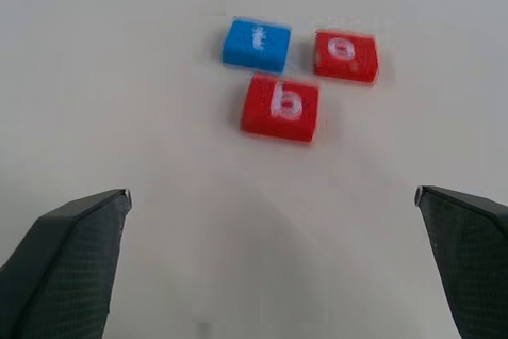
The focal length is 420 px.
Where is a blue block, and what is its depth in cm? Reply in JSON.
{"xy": [254, 44], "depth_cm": 20.6}
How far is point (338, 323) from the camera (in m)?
0.13
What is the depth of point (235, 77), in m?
0.21
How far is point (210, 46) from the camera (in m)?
0.22
